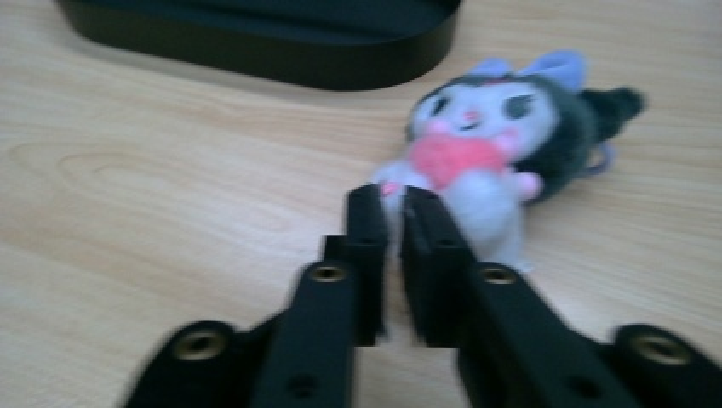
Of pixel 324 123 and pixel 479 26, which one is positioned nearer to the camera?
pixel 324 123

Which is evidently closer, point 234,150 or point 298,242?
point 298,242

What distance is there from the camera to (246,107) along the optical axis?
0.209 m

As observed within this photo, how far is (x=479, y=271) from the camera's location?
7.3cm

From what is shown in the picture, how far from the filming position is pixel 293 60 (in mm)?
207

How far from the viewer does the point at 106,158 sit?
0.608ft

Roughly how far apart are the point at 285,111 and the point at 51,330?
14.1cm

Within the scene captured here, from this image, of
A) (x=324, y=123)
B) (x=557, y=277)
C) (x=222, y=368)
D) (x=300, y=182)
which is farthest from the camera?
(x=324, y=123)

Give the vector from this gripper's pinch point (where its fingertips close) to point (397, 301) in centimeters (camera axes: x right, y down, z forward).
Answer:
(0.4, 2.9, 2.0)

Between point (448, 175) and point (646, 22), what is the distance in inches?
10.85

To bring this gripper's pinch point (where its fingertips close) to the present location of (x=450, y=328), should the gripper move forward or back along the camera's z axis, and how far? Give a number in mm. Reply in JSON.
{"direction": "back", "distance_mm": 32}

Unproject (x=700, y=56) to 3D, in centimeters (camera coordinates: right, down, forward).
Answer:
(22.5, -9.7, 24.3)

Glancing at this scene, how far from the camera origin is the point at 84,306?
140 millimetres

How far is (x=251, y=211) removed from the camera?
0.546 ft

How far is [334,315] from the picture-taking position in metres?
0.061

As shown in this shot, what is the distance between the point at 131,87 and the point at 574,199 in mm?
251

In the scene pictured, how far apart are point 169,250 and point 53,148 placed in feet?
0.323

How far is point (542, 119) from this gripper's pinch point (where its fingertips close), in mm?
66

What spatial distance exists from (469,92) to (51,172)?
0.648 ft

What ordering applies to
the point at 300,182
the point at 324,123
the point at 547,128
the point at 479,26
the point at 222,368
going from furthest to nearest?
the point at 479,26 → the point at 324,123 → the point at 300,182 → the point at 547,128 → the point at 222,368

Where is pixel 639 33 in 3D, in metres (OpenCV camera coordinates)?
(0.199, -0.122, 0.262)

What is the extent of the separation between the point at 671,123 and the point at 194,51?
28.0cm

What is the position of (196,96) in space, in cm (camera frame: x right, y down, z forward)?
(-9.6, -6.3, 21.5)

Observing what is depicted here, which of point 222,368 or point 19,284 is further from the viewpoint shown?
point 19,284

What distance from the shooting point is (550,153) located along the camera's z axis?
0.138 meters

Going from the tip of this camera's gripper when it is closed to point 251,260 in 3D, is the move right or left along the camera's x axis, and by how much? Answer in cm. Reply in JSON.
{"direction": "left", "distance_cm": 5.4}

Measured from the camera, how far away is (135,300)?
5.56 inches
